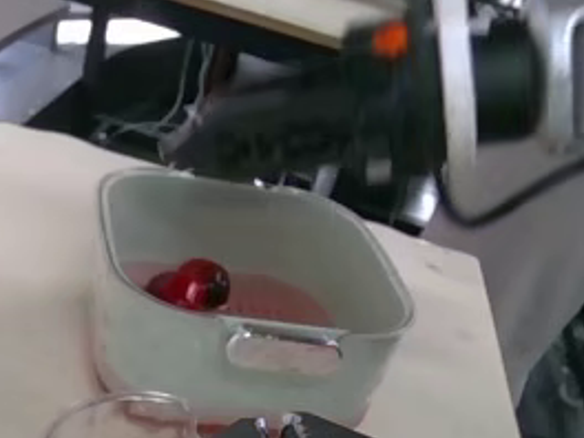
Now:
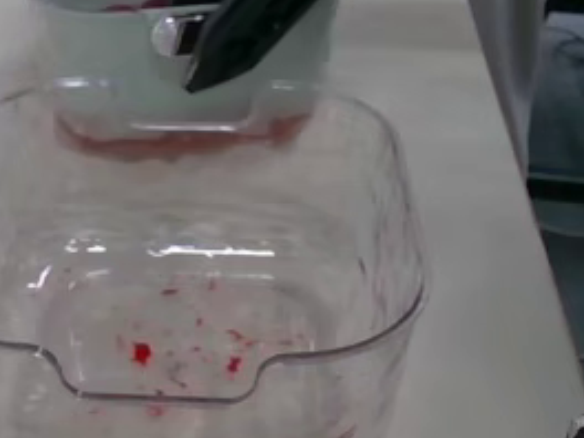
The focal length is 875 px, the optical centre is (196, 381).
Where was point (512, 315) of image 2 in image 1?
out of view
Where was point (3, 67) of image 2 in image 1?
[45, 299]
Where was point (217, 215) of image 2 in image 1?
out of view
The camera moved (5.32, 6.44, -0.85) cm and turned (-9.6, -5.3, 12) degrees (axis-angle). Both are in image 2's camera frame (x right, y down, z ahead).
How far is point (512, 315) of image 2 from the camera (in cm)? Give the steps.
Same point in image 1: out of view, so can't triangulate
Estimated depth ≈ 34.2 cm
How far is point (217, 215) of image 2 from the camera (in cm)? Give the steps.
Same point in image 1: out of view, so can't triangulate
Estimated depth ≈ 38.1 cm
